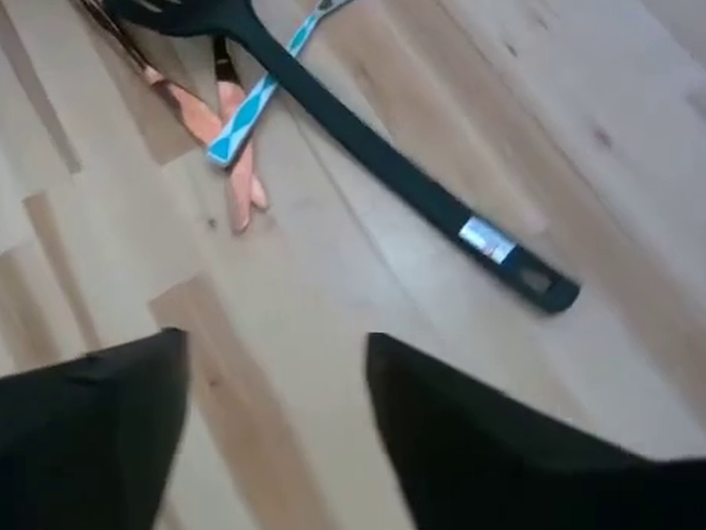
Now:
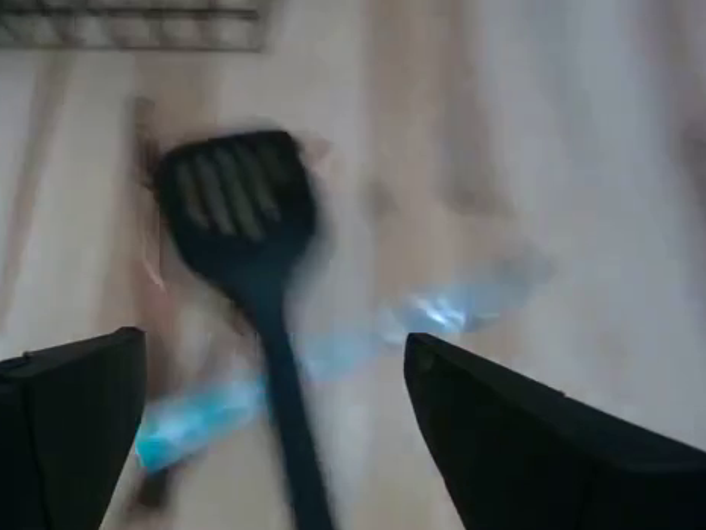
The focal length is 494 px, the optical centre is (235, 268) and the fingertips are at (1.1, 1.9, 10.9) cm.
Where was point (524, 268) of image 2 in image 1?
out of view
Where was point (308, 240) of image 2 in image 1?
out of view
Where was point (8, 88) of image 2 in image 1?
out of view
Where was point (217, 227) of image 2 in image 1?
[168, 2]
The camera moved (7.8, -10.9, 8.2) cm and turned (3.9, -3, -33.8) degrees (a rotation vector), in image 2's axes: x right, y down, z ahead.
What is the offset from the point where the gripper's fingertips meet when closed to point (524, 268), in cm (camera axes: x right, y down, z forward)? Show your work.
In image 1: out of view, so can't triangulate
Estimated depth ≈ 25.9 cm
Right of the camera = (x − centre x) × depth ÷ focal length = (524 − 235) × 25.9 ÷ 494 = 15.2 cm
Down from the camera = (y − centre y) × depth ÷ focal length = (268 − 268) × 25.9 ÷ 494 = 0.0 cm
From the fingertips = (right, down, depth) − fingertips = (15.2, 0.0, 25.9) − (1.1, 1.9, 10.9) = (14.1, -1.9, 15.0) cm
Between the fingers? no
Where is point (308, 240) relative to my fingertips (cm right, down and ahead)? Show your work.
In image 1: out of view, so can't triangulate
Estimated depth ≈ 25.3 cm
Right of the camera = (x − centre x) × depth ÷ focal length = (308 − 235) × 25.3 ÷ 494 = 3.7 cm
Down from the camera = (y − centre y) × depth ÷ focal length = (240 − 268) × 25.3 ÷ 494 = -1.4 cm
From the fingertips = (right, down, depth) − fingertips = (3.7, -1.4, 25.3) − (1.1, 1.9, 10.9) = (2.6, -3.3, 14.4) cm
Between the fingers? no
